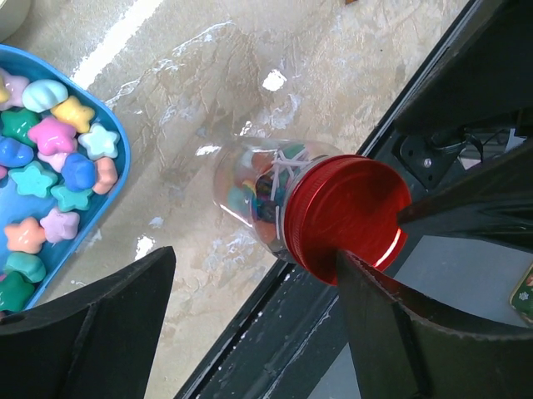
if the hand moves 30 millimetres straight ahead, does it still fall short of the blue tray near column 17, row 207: Yep.
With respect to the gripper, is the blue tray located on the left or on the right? left
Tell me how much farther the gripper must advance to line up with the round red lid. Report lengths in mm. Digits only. 15
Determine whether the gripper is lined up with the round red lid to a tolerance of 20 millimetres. Nope.
